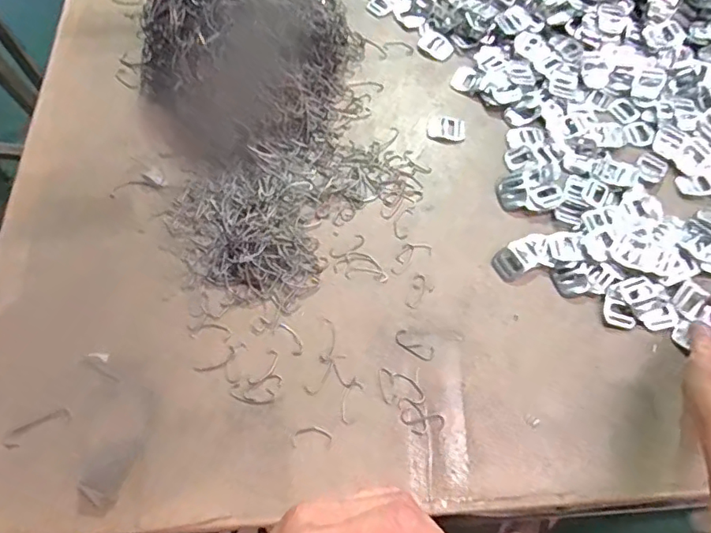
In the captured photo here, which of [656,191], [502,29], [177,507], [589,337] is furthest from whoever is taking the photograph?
[502,29]

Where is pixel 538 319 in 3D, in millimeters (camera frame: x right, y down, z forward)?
(159, 46, 470)

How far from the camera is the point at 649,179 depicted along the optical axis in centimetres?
52.0

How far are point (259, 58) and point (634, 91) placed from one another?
392mm

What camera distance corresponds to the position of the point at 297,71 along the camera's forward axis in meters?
0.56

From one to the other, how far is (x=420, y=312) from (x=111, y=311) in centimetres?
27.1

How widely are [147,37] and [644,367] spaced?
1.845 feet

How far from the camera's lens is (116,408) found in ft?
1.50

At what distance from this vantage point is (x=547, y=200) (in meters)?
0.51

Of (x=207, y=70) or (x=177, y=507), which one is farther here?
(x=207, y=70)

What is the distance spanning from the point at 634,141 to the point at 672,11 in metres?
0.17

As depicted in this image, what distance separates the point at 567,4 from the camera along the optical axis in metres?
0.60

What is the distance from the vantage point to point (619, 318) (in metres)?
0.46

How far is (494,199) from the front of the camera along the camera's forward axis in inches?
20.75

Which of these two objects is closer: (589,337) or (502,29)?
(589,337)

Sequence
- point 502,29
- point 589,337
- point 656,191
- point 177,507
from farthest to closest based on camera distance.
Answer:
point 502,29 → point 656,191 → point 589,337 → point 177,507

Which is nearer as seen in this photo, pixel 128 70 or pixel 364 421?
pixel 364 421

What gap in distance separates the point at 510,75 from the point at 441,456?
0.41 metres

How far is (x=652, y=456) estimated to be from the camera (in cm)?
41.1

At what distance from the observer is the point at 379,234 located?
51.6 centimetres

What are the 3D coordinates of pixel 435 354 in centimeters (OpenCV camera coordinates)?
(6.8, 7.4, 45.8)

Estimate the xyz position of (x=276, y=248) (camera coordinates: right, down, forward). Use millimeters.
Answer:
(-70, -16, 498)

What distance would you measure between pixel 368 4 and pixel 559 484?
1.850 feet
